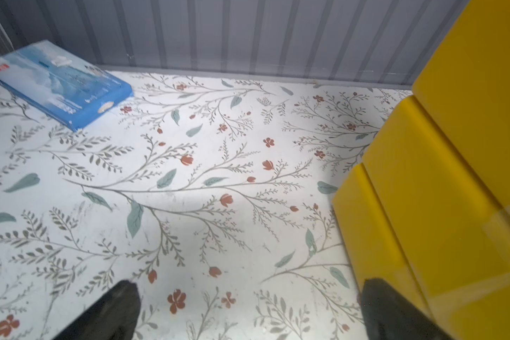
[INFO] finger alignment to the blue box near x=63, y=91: 25.4cm left, 1.5cm up
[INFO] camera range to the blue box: 32.8cm
